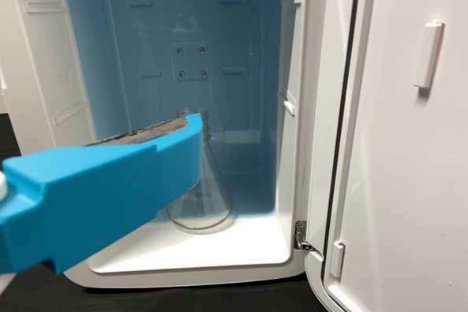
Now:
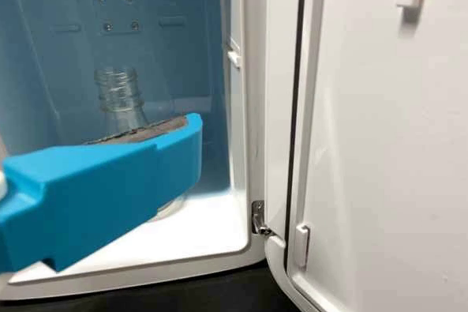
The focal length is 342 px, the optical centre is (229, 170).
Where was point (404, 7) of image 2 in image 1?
[419, 87]
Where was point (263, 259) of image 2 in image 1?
[303, 272]
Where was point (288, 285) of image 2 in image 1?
[323, 294]
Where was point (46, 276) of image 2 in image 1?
[126, 269]
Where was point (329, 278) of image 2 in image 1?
[360, 288]
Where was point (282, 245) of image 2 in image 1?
[320, 259]
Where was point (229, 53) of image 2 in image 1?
[285, 102]
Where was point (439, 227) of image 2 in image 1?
[445, 245]
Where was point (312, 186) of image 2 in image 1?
[348, 210]
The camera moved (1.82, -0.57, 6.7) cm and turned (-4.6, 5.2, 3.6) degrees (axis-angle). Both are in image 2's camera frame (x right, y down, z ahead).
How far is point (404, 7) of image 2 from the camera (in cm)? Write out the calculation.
Match in image 1: (419, 87)
Lens distortion: small
With the camera's turn undone = (419, 87) rotated by (4.6, -5.2, -3.6) degrees = (378, 51)
Parallax in y = 51 − 7 = 44 px
Pixels from centre = 51 − 170 = -119 px
Depth = (focal length × move down − pixels from centre × move ahead) / parallax = (342 × (-0.57) − (-119) × 6.7) / 44 = (-194.94 − (-797.3)) / 44 = 602.36 / 44 = 13.7 cm
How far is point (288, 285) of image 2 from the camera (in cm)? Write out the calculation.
Match in image 1: (323, 294)
Lens distortion: small
With the camera's turn undone = (323, 294) rotated by (4.6, -5.2, -3.6) degrees = (295, 257)
Parallax in y = 257 − 285 = -28 px
Pixels from centre = 257 − 170 = 87 px
Depth = (focal length × move down − pixels from centre × move ahead) / parallax = (342 × (-0.57) − 87 × 6.7) / (-28) = (-194.94 − 582.9) / (-28) = -777.84 / (-28) = 27.8 cm
